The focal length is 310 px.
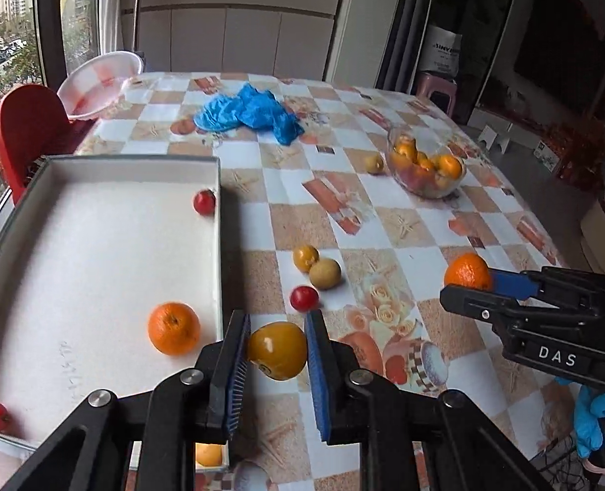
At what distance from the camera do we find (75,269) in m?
0.211

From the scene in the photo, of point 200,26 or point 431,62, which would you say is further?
point 431,62

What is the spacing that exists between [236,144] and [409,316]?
0.301 meters

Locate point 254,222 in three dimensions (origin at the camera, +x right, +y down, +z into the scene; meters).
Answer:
(-0.048, -0.023, 0.300)

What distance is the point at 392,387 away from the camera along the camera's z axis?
7.4 centimetres

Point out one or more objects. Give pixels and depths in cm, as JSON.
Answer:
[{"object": "yellow fruit", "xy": [277, 349], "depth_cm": 10.2}]

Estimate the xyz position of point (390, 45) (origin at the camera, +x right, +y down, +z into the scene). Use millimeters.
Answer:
(496, -1072, 1346)

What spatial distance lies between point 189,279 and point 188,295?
0.015 m

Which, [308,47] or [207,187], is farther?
[308,47]

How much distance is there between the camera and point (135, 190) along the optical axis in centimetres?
29.0

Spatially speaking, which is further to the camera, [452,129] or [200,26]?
[200,26]

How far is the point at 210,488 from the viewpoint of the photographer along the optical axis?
14.1cm

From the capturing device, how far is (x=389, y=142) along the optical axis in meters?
0.376

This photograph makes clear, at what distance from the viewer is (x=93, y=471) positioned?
0.038 m

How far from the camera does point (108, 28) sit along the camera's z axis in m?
1.004

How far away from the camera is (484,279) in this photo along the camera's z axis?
0.582 ft

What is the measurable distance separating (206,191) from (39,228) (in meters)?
0.185

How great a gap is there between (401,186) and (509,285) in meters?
0.242
